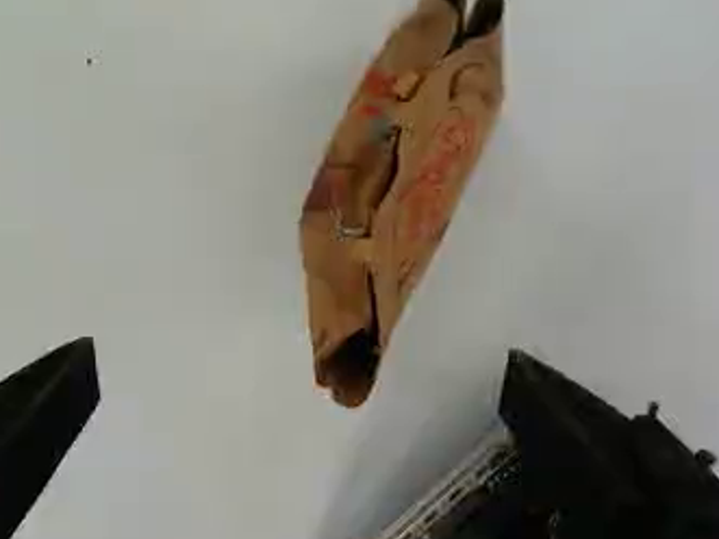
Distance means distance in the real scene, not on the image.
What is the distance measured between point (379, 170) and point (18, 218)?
2.123 ft

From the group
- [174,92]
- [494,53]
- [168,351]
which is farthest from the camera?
[168,351]

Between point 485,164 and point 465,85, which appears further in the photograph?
point 485,164

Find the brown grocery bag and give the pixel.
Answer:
(407, 192)

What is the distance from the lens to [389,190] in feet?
1.486

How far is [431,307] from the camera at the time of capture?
0.797 meters

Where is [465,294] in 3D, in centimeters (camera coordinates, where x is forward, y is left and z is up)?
(79.2, -15.2, -3.4)

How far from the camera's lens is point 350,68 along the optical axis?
2.410ft

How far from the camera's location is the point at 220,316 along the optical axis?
0.805 metres

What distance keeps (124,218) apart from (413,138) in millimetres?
526

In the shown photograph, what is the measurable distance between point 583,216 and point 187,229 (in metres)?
0.576

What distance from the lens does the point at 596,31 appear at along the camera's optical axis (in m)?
0.724

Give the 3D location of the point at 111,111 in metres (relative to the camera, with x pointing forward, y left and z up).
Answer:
(0.744, 0.379, 0.242)

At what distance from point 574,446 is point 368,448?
0.733 meters

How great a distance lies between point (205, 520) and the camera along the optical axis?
87.1 cm

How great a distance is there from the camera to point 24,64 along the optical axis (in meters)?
0.728

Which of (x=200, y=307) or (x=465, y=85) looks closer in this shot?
(x=465, y=85)

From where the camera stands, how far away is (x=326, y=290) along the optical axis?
51.9 centimetres
